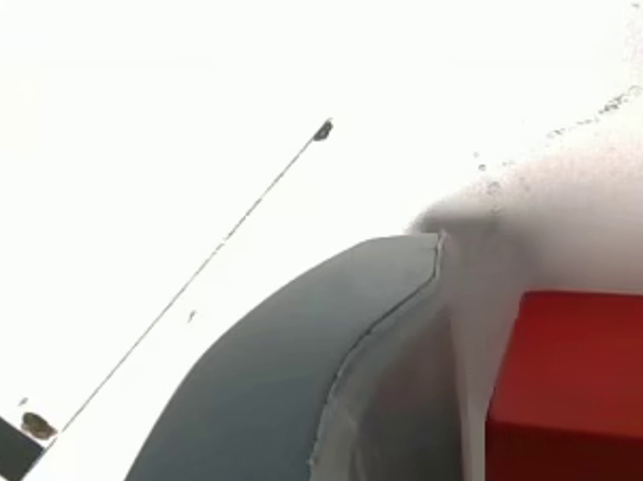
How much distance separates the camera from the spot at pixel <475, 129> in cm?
about 13.6 centimeters
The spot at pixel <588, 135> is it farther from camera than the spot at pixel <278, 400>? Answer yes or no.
yes
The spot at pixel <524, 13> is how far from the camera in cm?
about 12.5 centimeters
